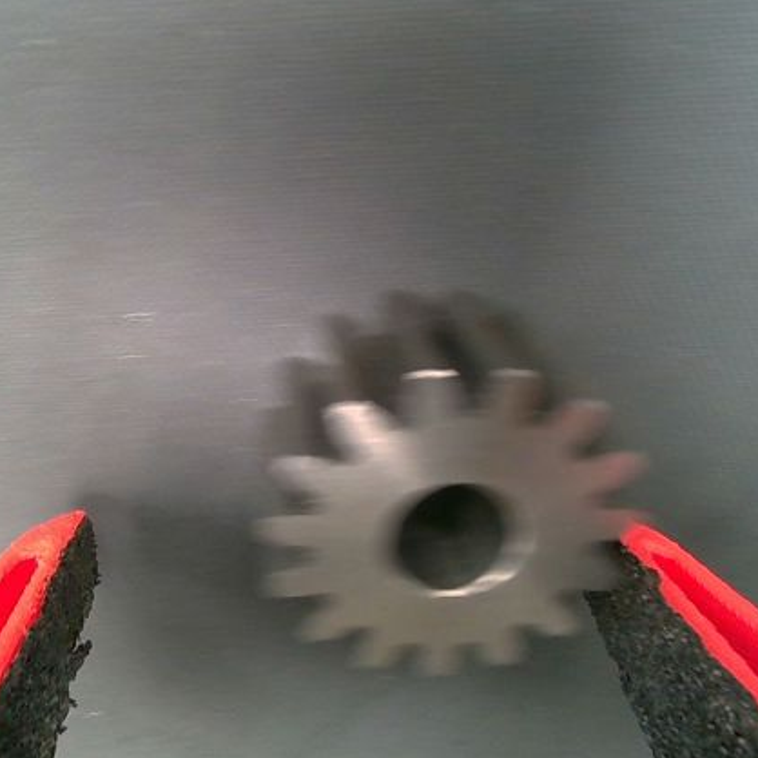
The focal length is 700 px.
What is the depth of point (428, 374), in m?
0.073
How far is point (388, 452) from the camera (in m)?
0.074
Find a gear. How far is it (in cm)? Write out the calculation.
Pixel: (445, 510)
Edges: (267, 517), (628, 525)
Span in the image = √((628 - 267)² + (525 - 517)²) = 361 px
Physical span ≈ 4.1 cm
Depth = focal length · physical span / span in the image = 700 · 4.1 / 361 = 8.0 cm
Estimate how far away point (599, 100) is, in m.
0.082
